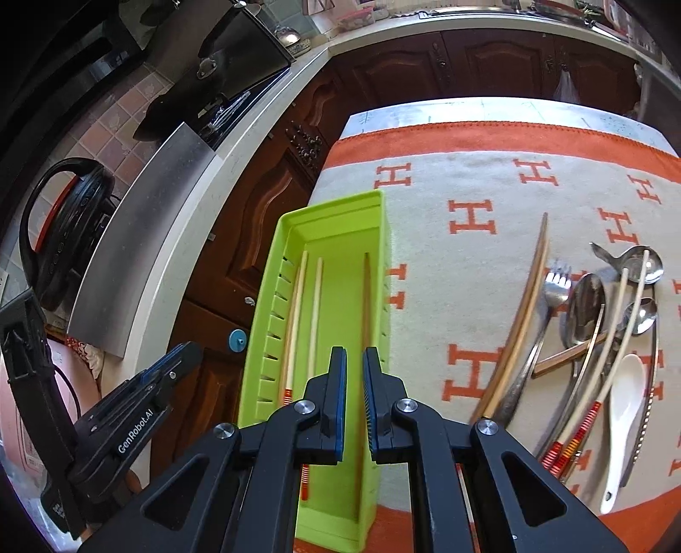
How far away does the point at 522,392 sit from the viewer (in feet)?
0.501

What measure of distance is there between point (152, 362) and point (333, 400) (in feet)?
0.877

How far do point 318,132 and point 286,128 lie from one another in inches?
5.01

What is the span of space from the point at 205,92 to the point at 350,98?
1.615ft

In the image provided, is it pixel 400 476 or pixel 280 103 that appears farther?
pixel 280 103

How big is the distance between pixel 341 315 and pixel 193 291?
0.216m

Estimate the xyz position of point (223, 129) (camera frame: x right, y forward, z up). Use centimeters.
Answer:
(-25.7, 39.9, 32.4)

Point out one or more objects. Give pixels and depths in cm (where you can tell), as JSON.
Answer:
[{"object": "fork", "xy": [553, 285], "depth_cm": 15.9}, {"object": "tray", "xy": [332, 204], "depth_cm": 24.9}, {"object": "brown chopstick", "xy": [366, 306], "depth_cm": 23.3}, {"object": "black cooker", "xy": [64, 226]}, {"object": "white spoon", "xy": [624, 409]}]

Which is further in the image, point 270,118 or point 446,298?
point 270,118

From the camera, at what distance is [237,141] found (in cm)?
33.4

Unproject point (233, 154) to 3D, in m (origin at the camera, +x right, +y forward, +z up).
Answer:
(-0.181, 0.325, 0.208)

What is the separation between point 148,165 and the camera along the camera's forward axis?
247mm

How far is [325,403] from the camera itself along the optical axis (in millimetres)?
84

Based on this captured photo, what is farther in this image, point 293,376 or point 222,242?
point 222,242

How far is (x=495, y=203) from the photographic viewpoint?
224 millimetres

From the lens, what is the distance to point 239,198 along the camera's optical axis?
1.212 feet

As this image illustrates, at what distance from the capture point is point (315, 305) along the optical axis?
254mm

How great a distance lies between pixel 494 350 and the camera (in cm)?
17.5
